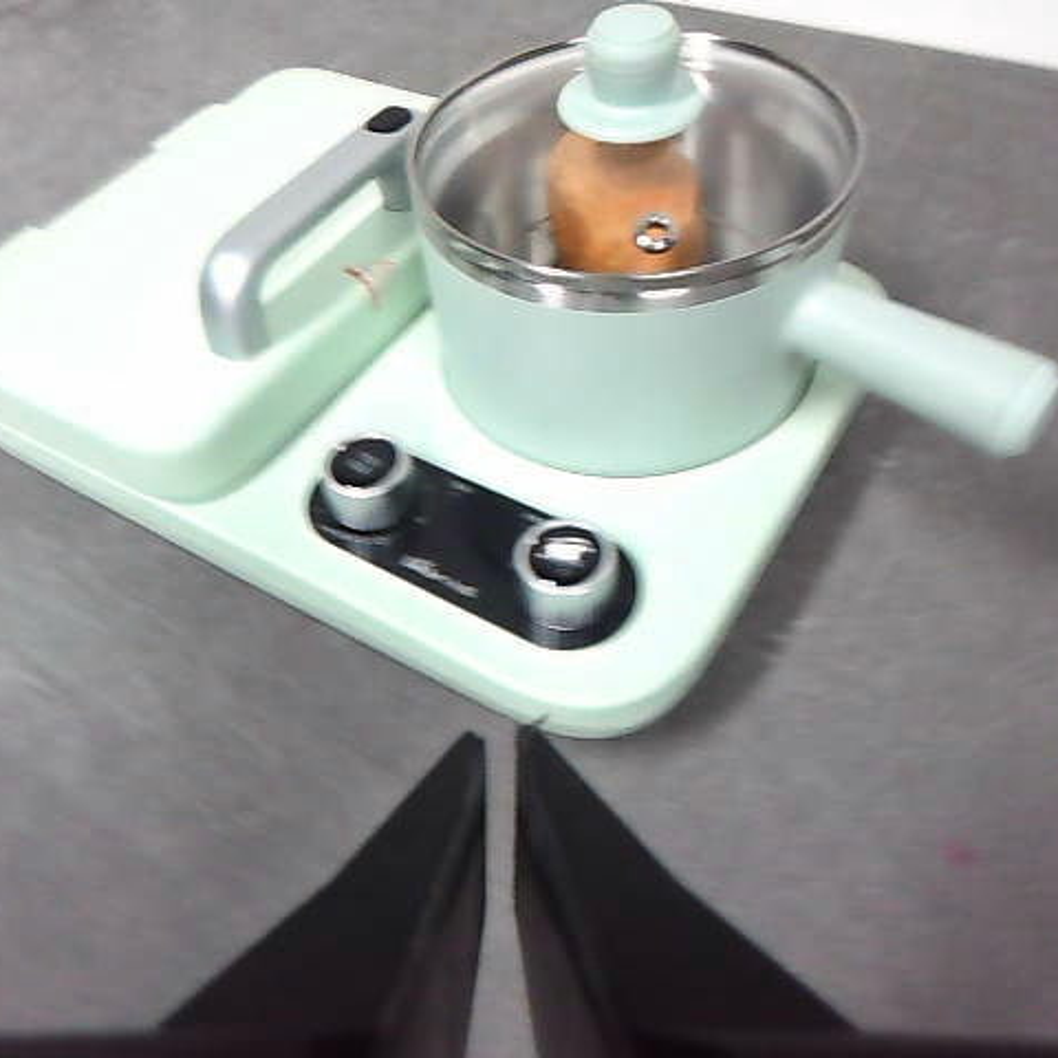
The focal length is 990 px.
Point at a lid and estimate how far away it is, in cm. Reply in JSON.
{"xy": [633, 100], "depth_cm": 33.4}
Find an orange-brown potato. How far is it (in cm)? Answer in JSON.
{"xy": [609, 210], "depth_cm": 35.1}
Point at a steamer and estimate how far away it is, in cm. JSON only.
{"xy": [611, 375], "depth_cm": 33.8}
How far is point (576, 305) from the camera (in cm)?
31.9
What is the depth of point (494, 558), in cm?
35.6
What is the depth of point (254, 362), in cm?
38.4
